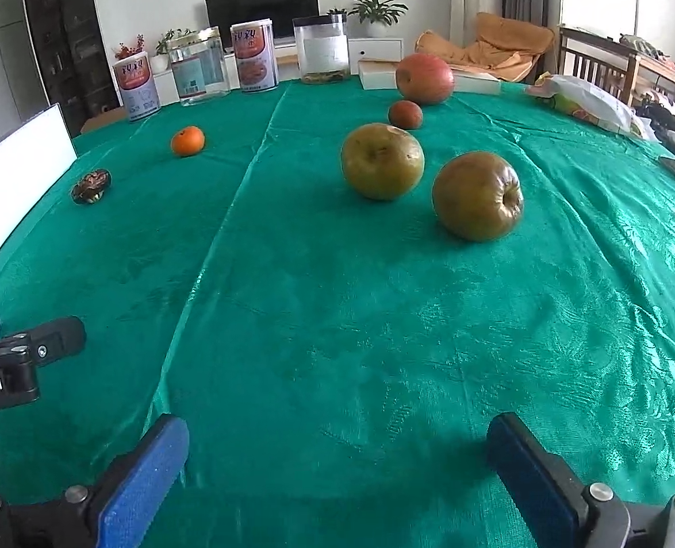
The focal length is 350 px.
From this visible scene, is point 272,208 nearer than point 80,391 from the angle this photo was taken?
No

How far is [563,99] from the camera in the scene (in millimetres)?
385

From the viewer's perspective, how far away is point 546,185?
0.755ft

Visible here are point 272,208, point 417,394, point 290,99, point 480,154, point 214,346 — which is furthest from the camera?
point 290,99

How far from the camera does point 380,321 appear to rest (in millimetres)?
146

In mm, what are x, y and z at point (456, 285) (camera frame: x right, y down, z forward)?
(55, 4, 159)

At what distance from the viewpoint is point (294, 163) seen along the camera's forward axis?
268 millimetres

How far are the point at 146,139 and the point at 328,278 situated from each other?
379 millimetres

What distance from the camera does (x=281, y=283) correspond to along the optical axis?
0.167 meters

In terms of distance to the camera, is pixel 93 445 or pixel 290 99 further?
pixel 290 99

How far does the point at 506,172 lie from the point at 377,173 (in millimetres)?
71

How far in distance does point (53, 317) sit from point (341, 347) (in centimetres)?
17.8

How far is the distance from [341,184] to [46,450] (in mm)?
231

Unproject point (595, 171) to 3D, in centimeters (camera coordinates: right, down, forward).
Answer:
(23.9, -10.4, 25.8)

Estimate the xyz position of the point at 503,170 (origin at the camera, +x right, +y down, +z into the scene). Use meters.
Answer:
(0.082, -0.053, 0.157)

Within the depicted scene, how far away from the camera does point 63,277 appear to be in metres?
0.192

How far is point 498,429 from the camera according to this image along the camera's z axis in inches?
3.65

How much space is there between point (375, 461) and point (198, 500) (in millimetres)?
61

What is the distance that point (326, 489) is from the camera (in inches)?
3.78

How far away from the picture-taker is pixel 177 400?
0.122 meters

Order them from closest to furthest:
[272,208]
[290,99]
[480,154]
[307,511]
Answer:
[307,511]
[480,154]
[272,208]
[290,99]

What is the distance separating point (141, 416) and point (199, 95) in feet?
1.761

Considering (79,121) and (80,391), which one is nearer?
(80,391)
